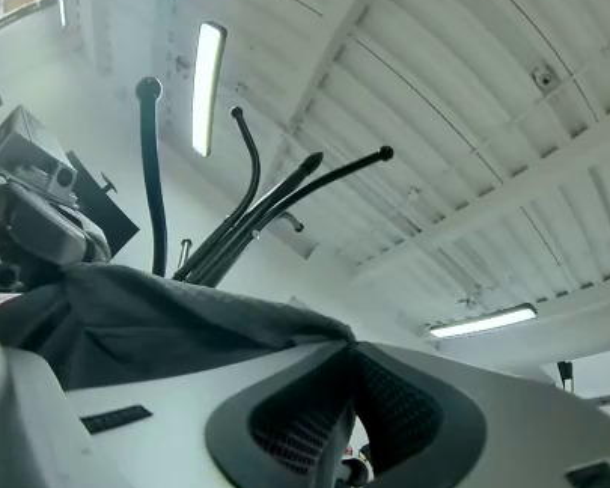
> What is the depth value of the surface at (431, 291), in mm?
around 2361 mm
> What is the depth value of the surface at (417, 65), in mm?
around 967 mm
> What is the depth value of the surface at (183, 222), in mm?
around 2469 mm
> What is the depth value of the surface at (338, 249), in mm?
around 2695 mm
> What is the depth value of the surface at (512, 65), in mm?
around 663 mm
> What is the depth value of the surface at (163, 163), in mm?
around 2614 mm
